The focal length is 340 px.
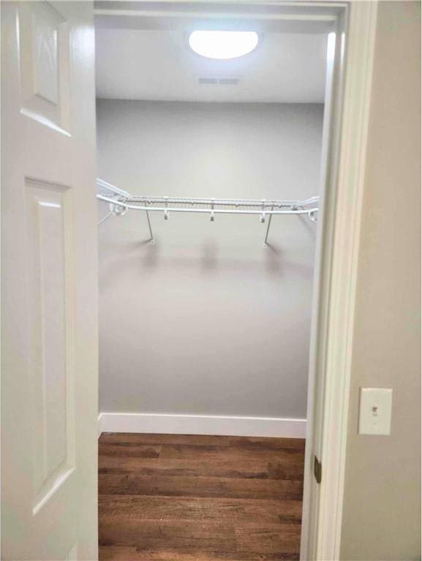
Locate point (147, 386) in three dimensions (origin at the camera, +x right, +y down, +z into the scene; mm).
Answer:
(-491, 821, 2643)

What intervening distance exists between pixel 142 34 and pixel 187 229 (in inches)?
47.2

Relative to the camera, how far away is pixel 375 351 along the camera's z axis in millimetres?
856

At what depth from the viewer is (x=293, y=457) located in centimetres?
240

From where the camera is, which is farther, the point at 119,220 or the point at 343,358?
the point at 119,220

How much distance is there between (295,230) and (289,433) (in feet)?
5.08

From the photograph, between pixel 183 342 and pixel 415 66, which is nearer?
pixel 415 66

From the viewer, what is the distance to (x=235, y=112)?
7.84 feet

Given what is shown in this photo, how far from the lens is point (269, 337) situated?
2.58 m

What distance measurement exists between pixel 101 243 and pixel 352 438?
2112mm

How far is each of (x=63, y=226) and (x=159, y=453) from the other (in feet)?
7.05

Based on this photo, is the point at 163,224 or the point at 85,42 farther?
the point at 163,224

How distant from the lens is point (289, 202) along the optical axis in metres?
2.32

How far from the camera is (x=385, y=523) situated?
882 mm

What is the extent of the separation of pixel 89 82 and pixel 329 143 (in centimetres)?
62

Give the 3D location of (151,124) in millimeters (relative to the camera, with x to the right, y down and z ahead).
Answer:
(-421, -1097, 2406)

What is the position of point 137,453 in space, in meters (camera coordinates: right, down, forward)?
(-0.52, 1.23, 2.43)

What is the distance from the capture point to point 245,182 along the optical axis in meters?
2.45

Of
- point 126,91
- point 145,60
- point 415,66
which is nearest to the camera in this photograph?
point 415,66

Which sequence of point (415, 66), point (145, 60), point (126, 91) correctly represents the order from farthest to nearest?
point (126, 91)
point (145, 60)
point (415, 66)

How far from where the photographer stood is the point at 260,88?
2113 mm

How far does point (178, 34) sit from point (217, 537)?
96.0 inches

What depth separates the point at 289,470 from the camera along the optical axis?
2273 mm
